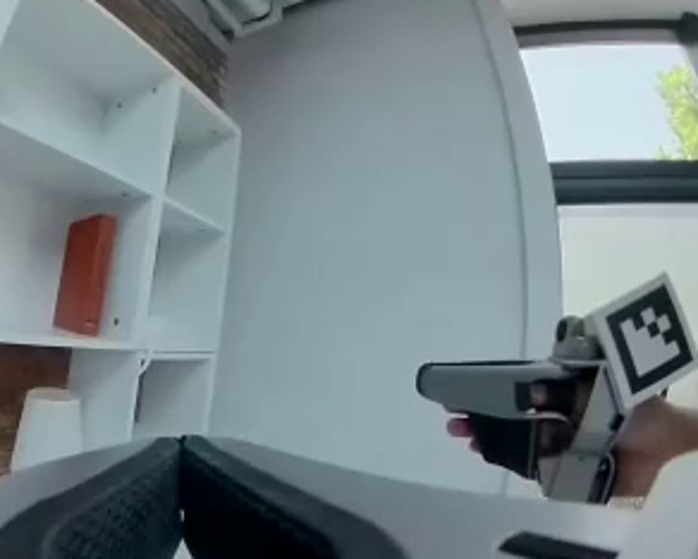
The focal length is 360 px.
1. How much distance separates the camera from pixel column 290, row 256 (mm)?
1221 millimetres
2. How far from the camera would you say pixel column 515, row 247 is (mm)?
1074 millimetres
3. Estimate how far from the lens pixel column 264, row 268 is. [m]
1.236 metres
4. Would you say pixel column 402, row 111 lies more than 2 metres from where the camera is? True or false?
false
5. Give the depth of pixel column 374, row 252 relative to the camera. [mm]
1161 millimetres
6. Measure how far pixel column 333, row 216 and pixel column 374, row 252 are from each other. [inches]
7.1 inches
